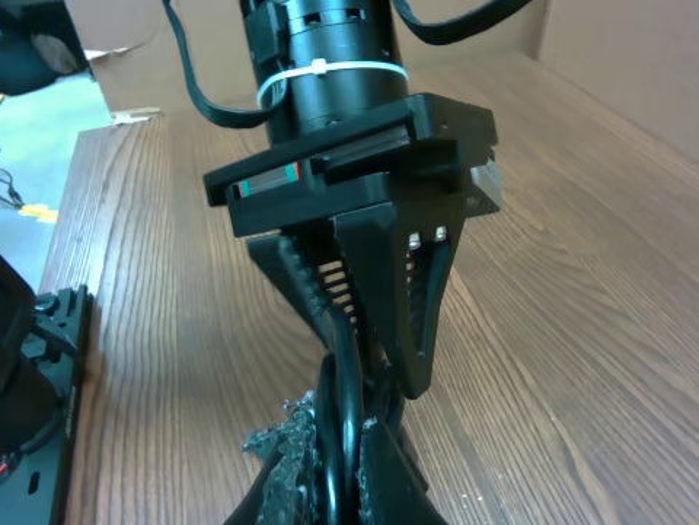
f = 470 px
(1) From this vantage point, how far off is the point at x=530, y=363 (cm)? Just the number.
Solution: 40
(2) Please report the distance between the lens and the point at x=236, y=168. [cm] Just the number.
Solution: 17
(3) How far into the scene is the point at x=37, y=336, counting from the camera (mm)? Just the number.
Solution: 408
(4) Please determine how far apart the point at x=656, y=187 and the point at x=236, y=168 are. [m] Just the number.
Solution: 0.58
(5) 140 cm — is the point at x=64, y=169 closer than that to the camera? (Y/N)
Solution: N
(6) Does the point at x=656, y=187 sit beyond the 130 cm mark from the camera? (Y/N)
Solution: N
